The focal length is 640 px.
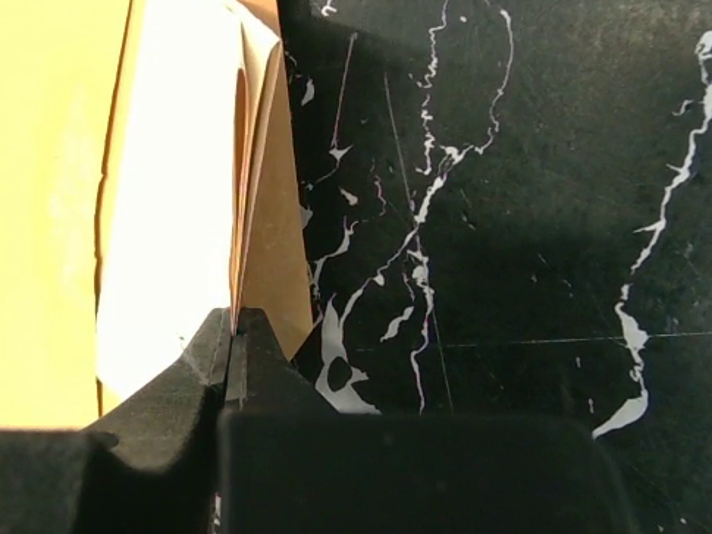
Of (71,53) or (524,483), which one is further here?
(71,53)

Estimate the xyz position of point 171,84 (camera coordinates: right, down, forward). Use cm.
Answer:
(-4.8, -4.8, 16.0)

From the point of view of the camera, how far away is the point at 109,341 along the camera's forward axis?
0.197 metres

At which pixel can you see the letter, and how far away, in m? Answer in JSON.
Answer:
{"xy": [173, 182], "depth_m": 0.164}

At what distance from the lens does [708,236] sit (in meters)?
0.122

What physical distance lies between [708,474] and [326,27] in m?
0.121

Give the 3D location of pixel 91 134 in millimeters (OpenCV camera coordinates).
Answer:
(-81, -41, 184)

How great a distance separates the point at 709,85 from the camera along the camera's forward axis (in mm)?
117

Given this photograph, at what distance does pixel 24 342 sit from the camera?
0.741ft

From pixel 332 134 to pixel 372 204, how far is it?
1.9cm

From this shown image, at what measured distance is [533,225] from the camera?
0.135 metres

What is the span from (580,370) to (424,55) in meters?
0.073

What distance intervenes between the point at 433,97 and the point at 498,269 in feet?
0.128

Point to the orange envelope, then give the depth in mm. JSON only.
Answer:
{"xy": [27, 109], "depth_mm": 196}

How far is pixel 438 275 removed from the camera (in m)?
0.147

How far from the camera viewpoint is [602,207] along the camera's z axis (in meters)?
0.129

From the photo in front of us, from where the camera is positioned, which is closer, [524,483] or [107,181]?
[524,483]

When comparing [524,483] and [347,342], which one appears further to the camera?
[347,342]

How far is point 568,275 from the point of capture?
13.4 cm
